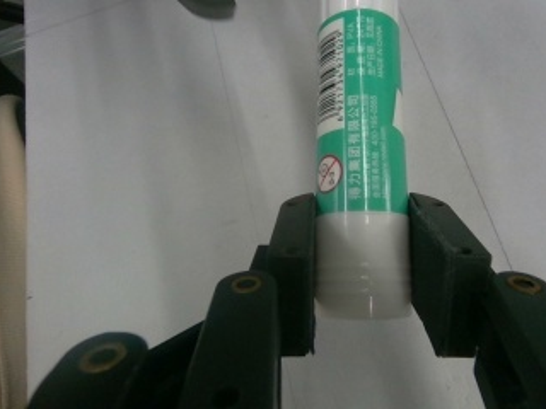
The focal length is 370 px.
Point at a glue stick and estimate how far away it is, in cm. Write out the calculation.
Location: (362, 224)
Edge pixels: (318, 159), (403, 159)
Span in the image = 403 - 318 = 85 px
Physical span: about 1.9 cm
Depth = focal length * physical span / span in the image = 370 * 1.9 / 85 = 8.3 cm
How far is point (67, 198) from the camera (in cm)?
17.4
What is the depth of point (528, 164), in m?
0.149
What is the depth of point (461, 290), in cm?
6.8
